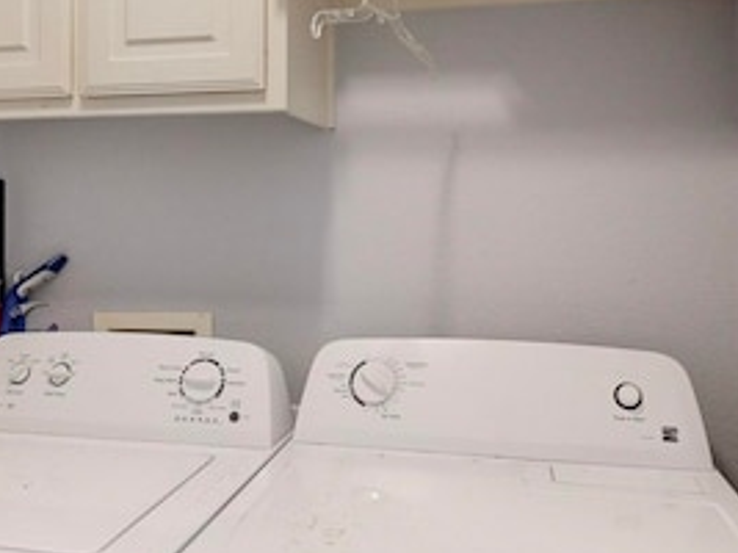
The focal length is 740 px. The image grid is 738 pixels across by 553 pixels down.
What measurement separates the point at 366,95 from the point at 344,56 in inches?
3.9

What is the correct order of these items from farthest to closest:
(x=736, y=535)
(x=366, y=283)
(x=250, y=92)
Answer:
(x=366, y=283) → (x=250, y=92) → (x=736, y=535)

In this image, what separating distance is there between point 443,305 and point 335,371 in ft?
1.05

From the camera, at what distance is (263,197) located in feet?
5.40

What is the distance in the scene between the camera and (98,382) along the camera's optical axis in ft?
4.70

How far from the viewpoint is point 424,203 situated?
1581mm

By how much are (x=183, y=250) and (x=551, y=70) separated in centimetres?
90

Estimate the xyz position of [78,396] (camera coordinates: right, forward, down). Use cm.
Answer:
(-56, 143, 22)

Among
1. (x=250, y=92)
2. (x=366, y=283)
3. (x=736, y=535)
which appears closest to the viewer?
(x=736, y=535)

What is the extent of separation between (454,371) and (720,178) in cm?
65

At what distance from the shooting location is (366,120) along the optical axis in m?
1.59

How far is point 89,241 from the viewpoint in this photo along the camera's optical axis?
1732mm

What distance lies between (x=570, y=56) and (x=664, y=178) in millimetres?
307

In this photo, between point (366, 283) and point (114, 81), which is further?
point (366, 283)

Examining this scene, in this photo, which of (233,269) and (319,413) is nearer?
(319,413)

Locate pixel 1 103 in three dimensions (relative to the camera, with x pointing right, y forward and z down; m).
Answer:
(-0.73, 1.41, -0.34)

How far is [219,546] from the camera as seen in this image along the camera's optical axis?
936 mm

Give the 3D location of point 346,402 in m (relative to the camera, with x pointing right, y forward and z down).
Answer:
(-0.04, 1.37, 0.22)

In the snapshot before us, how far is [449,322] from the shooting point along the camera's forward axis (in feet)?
5.23

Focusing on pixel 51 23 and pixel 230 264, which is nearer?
pixel 51 23

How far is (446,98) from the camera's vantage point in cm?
155

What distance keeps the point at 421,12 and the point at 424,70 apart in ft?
0.40

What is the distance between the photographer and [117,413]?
4.63ft
